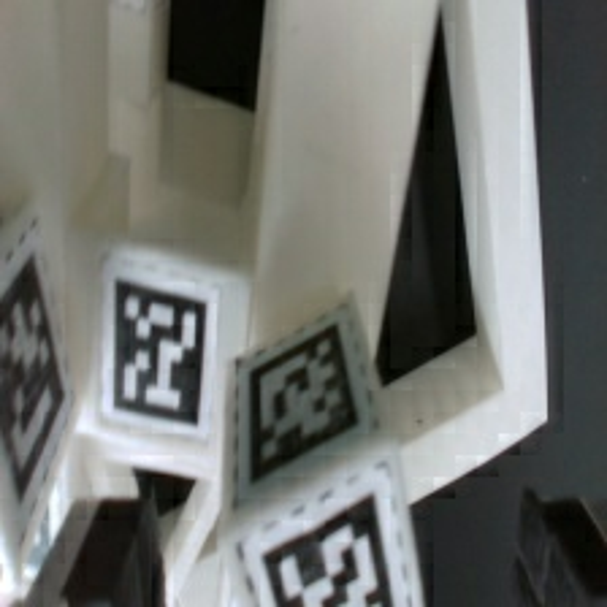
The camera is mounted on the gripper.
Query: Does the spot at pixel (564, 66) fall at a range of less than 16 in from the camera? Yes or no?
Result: yes
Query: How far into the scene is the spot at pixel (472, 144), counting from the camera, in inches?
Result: 7.0 in
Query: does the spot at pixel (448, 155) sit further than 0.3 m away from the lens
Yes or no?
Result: no
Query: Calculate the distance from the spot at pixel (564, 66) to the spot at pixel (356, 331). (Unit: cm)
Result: 16.5 cm
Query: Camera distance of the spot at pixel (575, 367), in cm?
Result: 23.5 cm
